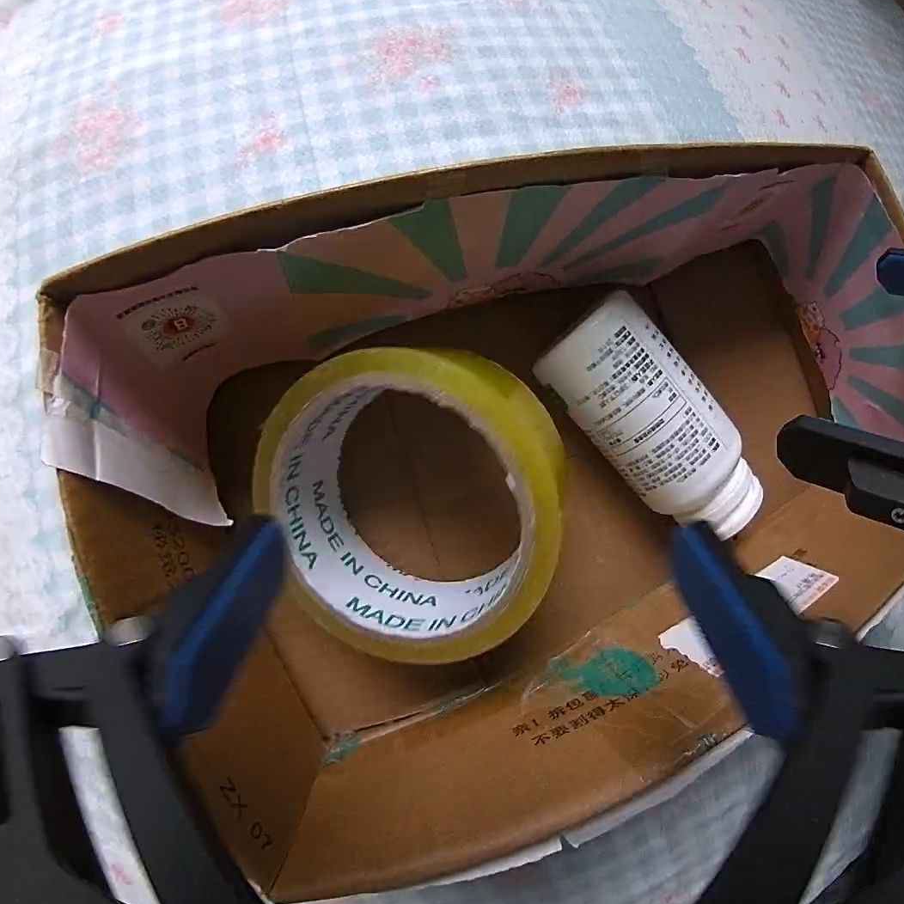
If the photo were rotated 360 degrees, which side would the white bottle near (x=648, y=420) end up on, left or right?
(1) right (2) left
(1) right
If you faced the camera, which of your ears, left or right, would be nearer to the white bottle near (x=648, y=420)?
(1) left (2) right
(1) left
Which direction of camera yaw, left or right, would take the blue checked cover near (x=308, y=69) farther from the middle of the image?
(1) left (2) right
(2) right
